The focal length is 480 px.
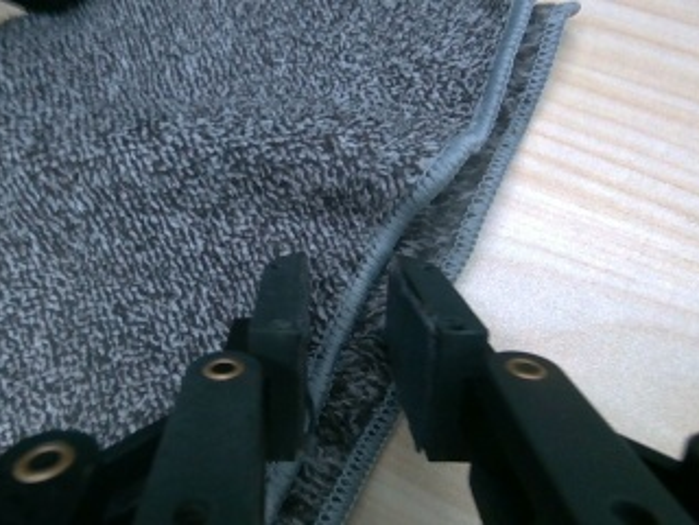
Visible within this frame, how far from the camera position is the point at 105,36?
12.7 cm

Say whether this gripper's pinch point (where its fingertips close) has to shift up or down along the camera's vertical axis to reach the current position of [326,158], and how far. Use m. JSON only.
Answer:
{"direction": "up", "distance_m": 0.029}

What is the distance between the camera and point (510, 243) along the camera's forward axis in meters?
0.126

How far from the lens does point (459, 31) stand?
0.442 ft

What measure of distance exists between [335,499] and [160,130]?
0.285 feet

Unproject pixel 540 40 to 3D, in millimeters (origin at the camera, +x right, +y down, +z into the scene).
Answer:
(53, -62, 138)

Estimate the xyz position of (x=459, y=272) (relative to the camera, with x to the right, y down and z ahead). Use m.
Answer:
(0.024, 0.002, 0.109)

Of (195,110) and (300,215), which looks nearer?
(300,215)

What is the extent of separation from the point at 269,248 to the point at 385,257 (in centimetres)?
2.4

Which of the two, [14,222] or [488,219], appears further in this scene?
[488,219]

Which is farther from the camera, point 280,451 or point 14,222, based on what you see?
point 14,222

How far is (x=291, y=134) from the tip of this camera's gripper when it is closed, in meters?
0.044

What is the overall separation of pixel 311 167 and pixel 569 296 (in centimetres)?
7.1

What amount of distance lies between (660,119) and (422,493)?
0.123m

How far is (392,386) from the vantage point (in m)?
0.091

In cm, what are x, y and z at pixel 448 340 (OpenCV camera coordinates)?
(1.4, 1.1, 7.1)

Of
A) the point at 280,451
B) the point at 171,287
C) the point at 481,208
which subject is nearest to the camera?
the point at 280,451

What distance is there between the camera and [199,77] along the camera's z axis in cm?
12.0

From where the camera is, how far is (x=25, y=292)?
92 mm

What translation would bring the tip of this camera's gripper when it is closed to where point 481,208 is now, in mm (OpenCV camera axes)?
(33, -19, 4)

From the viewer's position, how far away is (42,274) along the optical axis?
93 mm

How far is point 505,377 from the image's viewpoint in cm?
6.8

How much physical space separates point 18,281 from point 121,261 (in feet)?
0.071

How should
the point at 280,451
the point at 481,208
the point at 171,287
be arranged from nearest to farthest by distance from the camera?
the point at 280,451 < the point at 171,287 < the point at 481,208

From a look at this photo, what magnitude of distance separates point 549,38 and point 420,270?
92 millimetres

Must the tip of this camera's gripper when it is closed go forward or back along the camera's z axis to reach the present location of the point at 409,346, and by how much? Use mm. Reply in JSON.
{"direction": "back", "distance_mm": 31}

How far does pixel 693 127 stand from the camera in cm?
14.2
